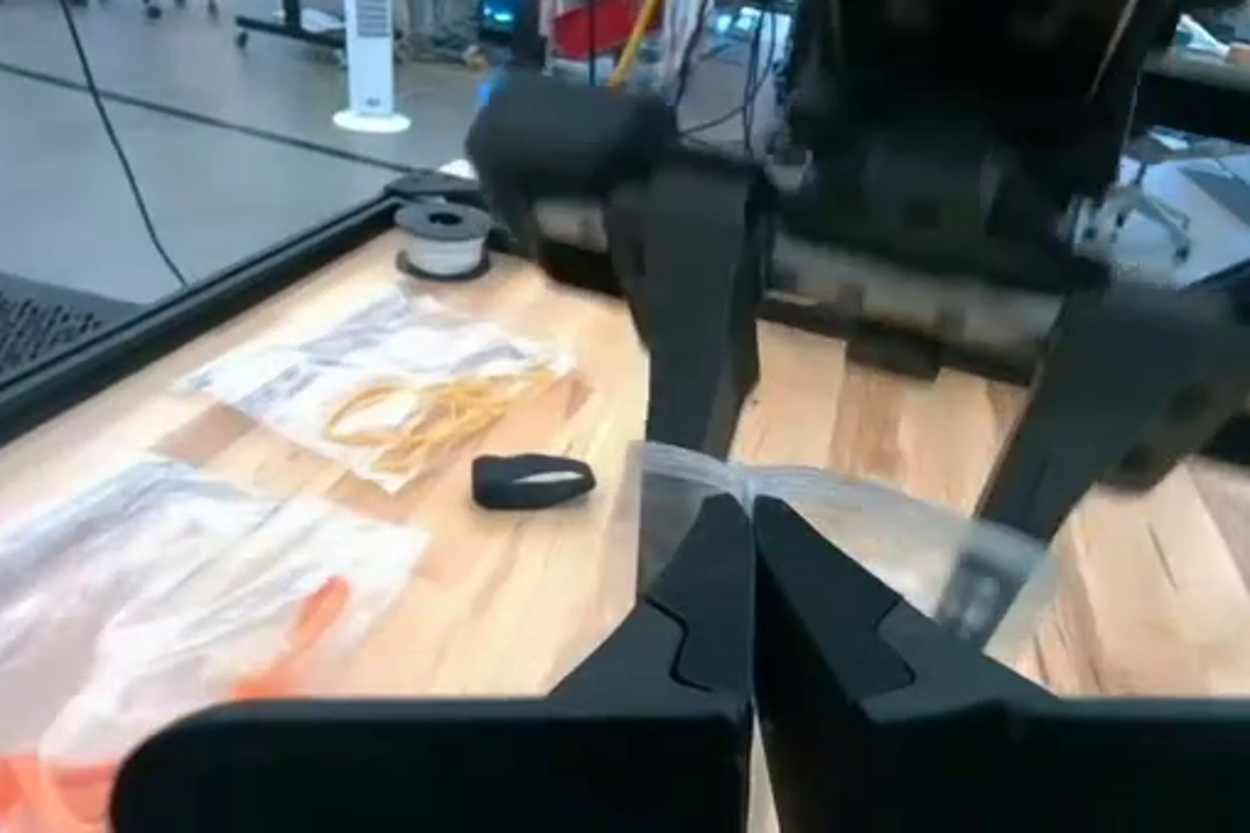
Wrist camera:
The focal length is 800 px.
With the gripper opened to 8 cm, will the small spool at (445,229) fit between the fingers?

yes

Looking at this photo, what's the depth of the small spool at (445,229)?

I'd say 22.2 in.

